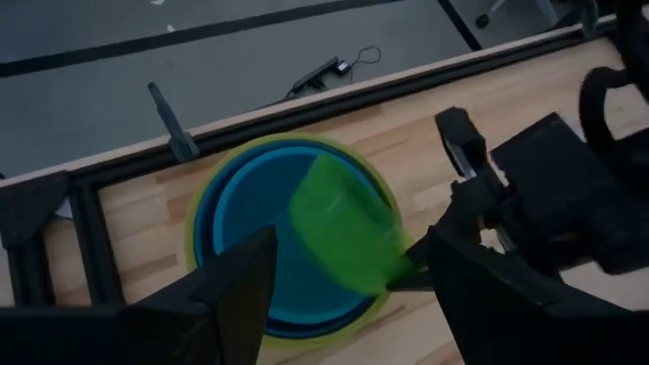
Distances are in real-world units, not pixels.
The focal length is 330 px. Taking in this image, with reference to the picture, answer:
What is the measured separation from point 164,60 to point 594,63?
155.3cm

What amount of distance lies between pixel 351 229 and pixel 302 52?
157.0cm

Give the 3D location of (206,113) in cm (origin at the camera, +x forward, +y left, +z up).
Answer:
(141.4, 52.2, 31.4)

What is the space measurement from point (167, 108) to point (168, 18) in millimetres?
1523

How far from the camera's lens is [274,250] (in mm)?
103

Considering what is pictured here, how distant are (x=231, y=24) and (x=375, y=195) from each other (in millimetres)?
1619

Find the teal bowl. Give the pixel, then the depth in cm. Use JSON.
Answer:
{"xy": [302, 271], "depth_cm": 27.6}

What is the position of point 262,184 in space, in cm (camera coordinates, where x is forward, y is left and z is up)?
(29.6, 5.8, 0.2)

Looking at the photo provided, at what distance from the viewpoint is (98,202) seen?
340 millimetres

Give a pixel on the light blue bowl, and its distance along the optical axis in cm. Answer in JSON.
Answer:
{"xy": [259, 203], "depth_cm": 29.1}

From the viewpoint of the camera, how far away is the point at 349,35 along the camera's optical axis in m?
1.716

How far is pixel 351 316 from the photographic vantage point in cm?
27.3

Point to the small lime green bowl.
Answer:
(340,228)

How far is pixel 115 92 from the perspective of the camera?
1.379m

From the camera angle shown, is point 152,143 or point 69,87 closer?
point 152,143

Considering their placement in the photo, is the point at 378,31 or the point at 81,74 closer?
the point at 81,74

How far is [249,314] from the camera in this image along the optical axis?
80 millimetres

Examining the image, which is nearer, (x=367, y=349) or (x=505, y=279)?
(x=505, y=279)

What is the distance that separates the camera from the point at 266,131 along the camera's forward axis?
400mm

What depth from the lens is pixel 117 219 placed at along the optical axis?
34.2 cm
